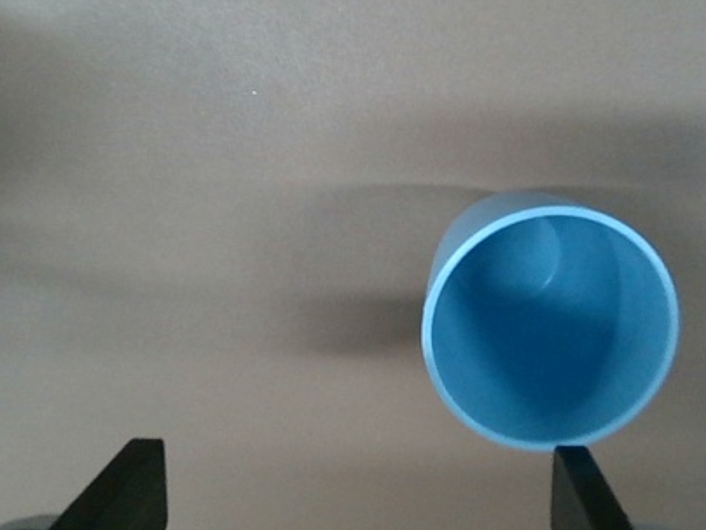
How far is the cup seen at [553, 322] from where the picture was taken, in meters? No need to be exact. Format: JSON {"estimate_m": 0.29}
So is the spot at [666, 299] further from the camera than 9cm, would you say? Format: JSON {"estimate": true}
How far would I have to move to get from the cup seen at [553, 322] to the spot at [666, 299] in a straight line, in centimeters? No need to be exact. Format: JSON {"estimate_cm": 9}
